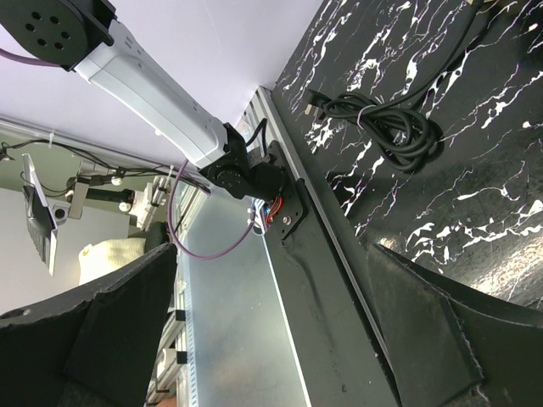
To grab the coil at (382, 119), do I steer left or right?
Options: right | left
right
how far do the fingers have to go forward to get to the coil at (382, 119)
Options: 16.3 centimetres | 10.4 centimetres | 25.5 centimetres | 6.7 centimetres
25.5 centimetres
